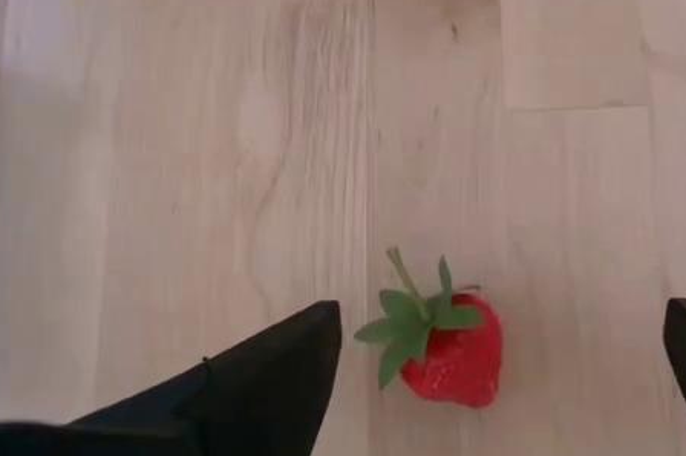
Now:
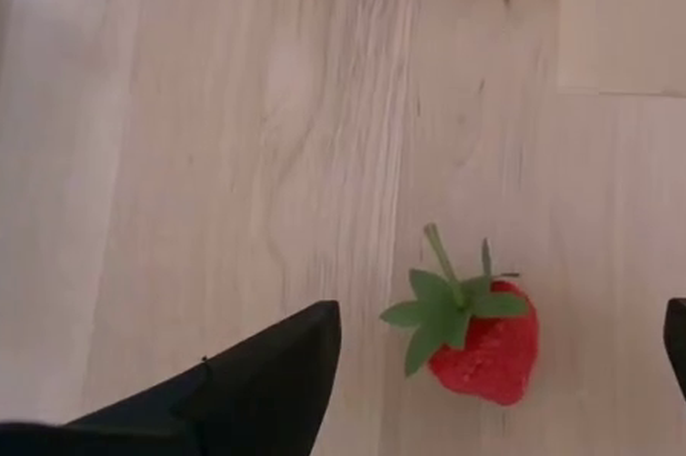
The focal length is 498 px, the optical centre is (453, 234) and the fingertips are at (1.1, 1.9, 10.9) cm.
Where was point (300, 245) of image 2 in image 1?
[280, 277]
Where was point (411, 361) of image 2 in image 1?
[383, 375]
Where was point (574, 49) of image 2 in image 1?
[520, 71]
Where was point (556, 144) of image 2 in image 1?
[509, 160]
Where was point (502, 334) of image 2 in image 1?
[462, 343]
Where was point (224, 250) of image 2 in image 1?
[211, 285]
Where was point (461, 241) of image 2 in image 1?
[426, 256]
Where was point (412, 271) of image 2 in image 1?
[381, 291]
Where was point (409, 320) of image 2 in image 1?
[380, 336]
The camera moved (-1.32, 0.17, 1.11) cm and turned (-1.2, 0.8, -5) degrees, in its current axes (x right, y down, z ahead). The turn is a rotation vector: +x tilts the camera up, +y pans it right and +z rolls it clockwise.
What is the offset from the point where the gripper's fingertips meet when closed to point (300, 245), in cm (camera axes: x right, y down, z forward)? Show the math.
In image 1: (280, 277)
Lens distortion: small
Without the rotation = (280, 277) rotated by (1.2, -0.8, 5) degrees = (270, 251)
Parallax in x = 270 - 300 = -30 px
Pixels from centre = 270 - 453 = -183 px
Depth = (focal length × move right - pixels from centre × move ahead) / parallax = (498 × (-1.32) - (-183) × 1.11) / (-30) = (-657.36 - (-203.13)) / (-30) = -454.23 / (-30) = 15.1 cm
Right of the camera = (x - centre x) × depth / focal length = (300 - 453) × 15.1 / 498 = -4.6 cm
Down from the camera = (y - centre y) × depth / focal length = (245 - 234) × 15.1 / 498 = 0.3 cm
From the fingertips = (right, down, depth) - fingertips = (-4.6, 0.3, 15.1) - (1.1, 1.9, 10.9) = (-5.7, -1.6, 4.2) cm
Between the fingers? no
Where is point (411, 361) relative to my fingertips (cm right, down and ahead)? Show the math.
In image 1: (383, 375)
Lens distortion: small
Without the rotation = (383, 375) rotated by (1.2, -0.8, 5) degrees = (365, 357)
Parallax in x = 365 - 411 = -46 px
Pixels from centre = 365 - 453 = -88 px
Depth = (focal length × move right - pixels from centre × move ahead) / parallax = (498 × (-1.32) - (-88) × 1.11) / (-46) = (-657.36 - (-97.68)) / (-46) = -559.68 / (-46) = 12.2 cm
Right of the camera = (x - centre x) × depth / focal length = (411 - 453) × 12.2 / 498 = -1.0 cm
Down from the camera = (y - centre y) × depth / focal length = (361 - 234) × 12.2 / 498 = 3.1 cm
From the fingertips = (right, down, depth) - fingertips = (-1.0, 3.1, 12.2) - (1.1, 1.9, 10.9) = (-2.1, 1.2, 1.3) cm
Between the fingers? maybe
